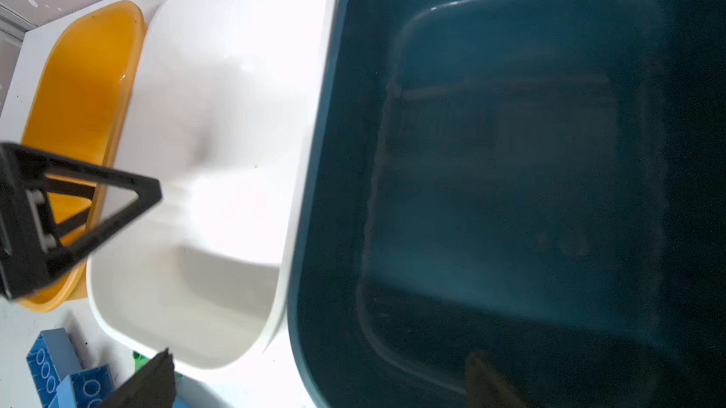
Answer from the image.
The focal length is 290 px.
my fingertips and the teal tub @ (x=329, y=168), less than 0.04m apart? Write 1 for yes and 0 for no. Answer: 0
